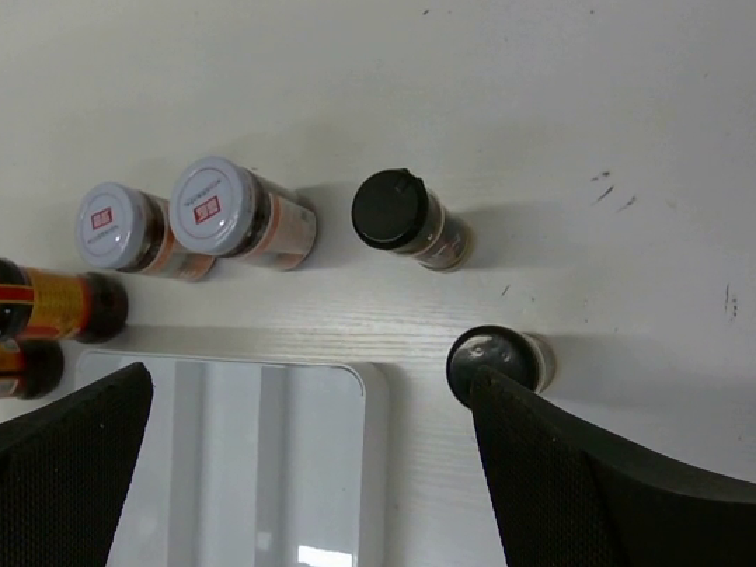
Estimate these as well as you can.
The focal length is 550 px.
If the gripper moves 29 cm in the direction it points, is it still short of the white-lidded jar at (124, 233), or not?
a) Yes b) No
b) No
Estimate the distance between the camera and the red-lidded jar at (24, 368).
a) 86.9 cm b) 50.2 cm c) 16.7 cm d) 29.0 cm
b) 50.2 cm
Looking at this frame, how far are the fingertips from the white tray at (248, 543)?
a) 31.6 cm b) 18.2 cm
a) 31.6 cm
